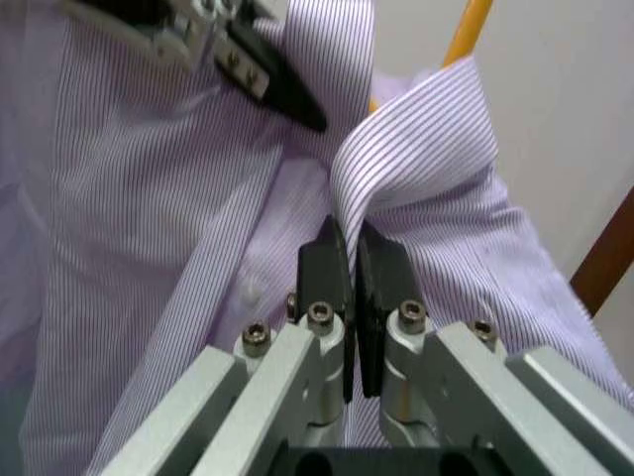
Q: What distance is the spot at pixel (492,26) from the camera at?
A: approx. 0.555 m
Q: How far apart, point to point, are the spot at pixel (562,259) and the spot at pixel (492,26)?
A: approx. 0.338 m
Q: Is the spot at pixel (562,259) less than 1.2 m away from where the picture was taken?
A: yes
